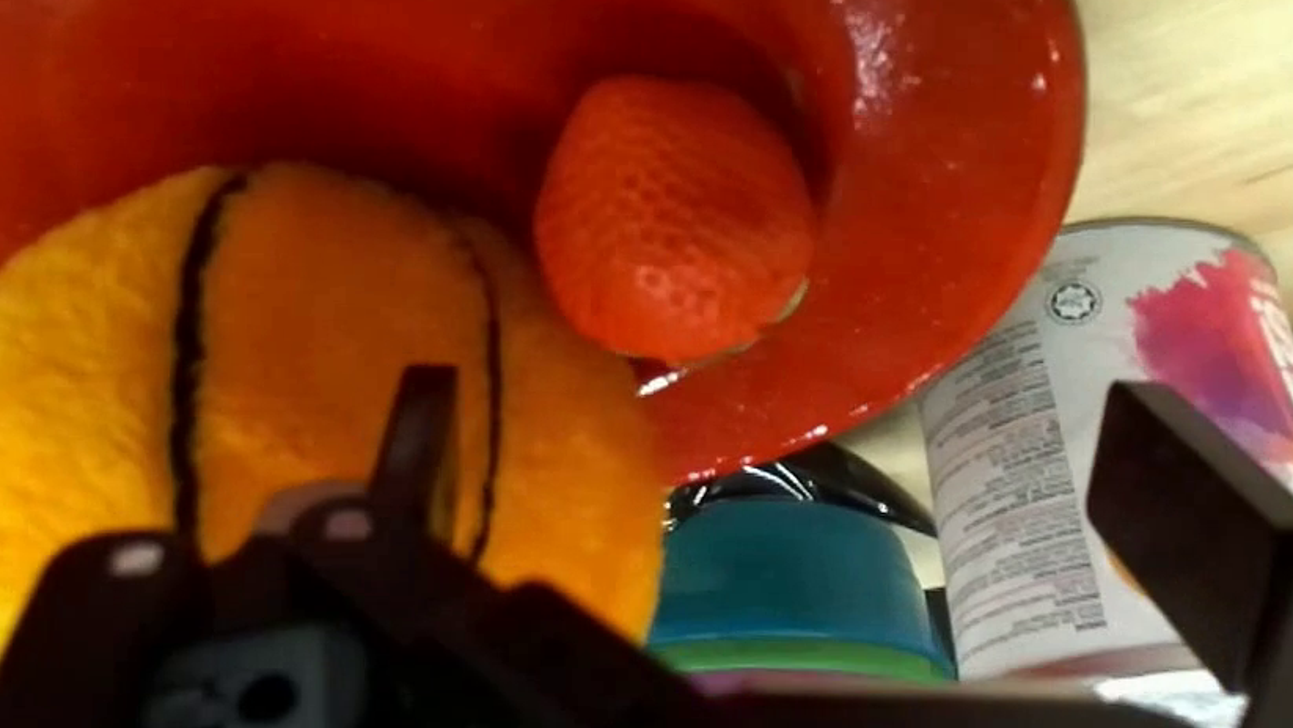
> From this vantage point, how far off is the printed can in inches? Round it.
8 inches.
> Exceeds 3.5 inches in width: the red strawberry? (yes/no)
No.
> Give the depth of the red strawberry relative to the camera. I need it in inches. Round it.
6 inches.
